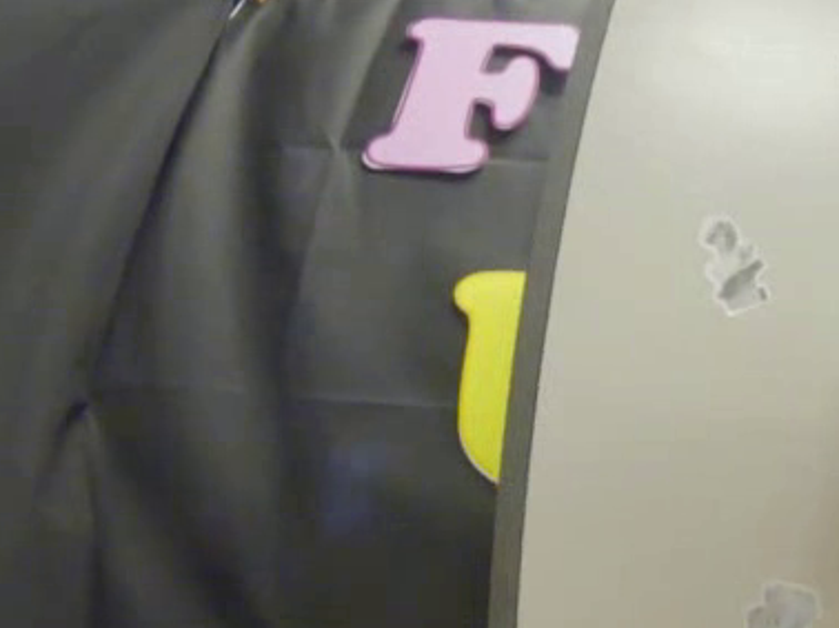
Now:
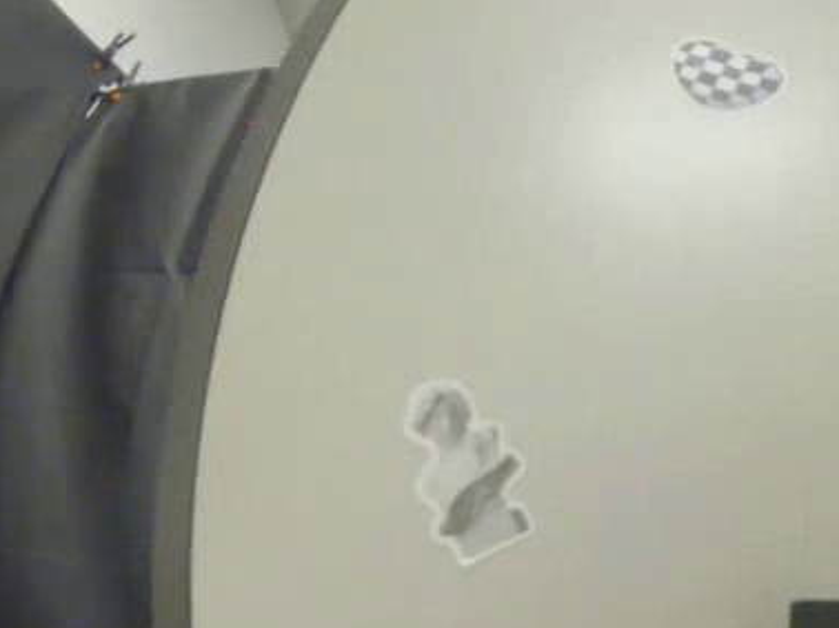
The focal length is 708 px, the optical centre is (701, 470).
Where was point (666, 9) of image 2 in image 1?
[837, 14]
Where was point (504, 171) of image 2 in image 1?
[749, 110]
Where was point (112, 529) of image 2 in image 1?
[276, 364]
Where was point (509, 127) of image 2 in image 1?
[749, 83]
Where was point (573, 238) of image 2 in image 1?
[791, 154]
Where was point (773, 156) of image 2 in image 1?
out of view
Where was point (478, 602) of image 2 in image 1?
[734, 344]
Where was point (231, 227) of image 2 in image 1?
[570, 119]
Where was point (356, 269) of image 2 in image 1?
[663, 155]
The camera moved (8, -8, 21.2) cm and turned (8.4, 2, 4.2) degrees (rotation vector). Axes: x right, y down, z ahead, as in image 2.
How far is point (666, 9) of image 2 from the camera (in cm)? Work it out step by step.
Same point in image 1: (837, 14)
Lens distortion: too large to triangulate
Estimated depth ≈ 28.8 cm
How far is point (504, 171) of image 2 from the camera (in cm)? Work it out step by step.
Same point in image 1: (749, 110)
Lens distortion: too large to triangulate
Estimated depth ≈ 26.1 cm
